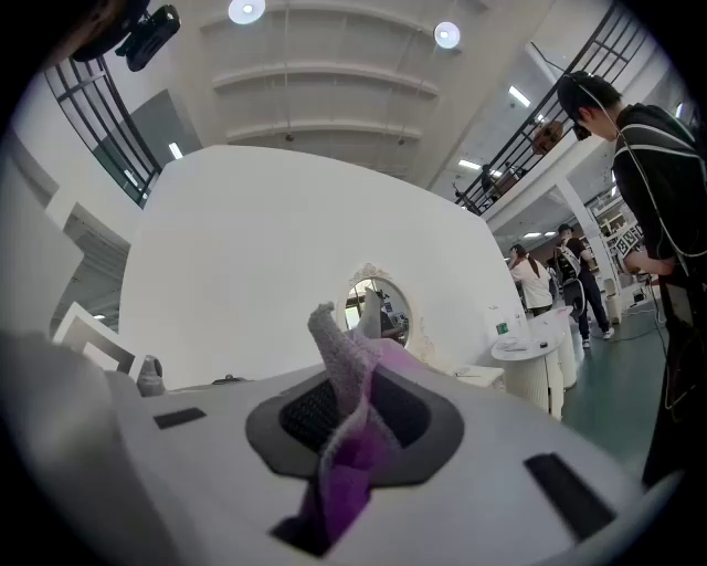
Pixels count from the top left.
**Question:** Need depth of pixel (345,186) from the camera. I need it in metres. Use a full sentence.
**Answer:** Pixel (345,186) appears at a camera distance of 1.372 m.

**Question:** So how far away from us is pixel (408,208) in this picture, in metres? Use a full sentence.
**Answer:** Relative to the camera, pixel (408,208) sits at a depth of 1.426 m.

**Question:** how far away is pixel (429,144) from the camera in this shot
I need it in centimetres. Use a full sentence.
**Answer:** Along the camera's viewing axis, pixel (429,144) is 362.7 cm out.

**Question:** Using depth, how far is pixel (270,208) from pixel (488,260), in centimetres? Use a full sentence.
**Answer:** The vector from pixel (270,208) to pixel (488,260) has a length of 209.2 cm.

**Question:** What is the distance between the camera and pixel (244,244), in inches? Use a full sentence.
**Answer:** From the viewpoint of this photo, pixel (244,244) is 40.5 in away.

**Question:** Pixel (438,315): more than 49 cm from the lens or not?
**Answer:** Yep.

